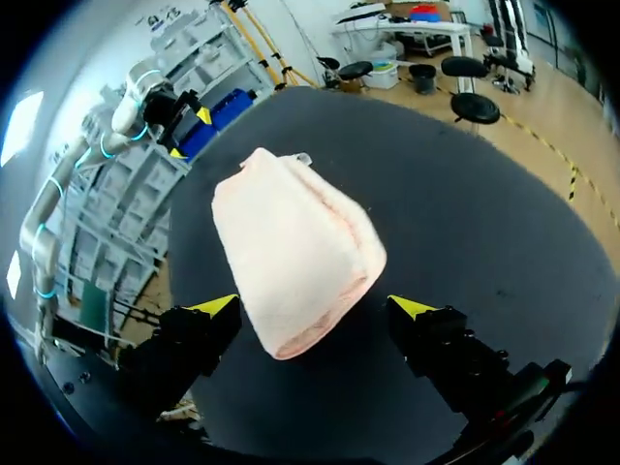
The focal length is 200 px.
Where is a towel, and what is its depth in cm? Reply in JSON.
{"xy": [304, 249], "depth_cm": 23.9}
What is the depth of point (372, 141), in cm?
32.7
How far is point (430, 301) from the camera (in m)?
0.176
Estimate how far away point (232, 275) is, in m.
0.330
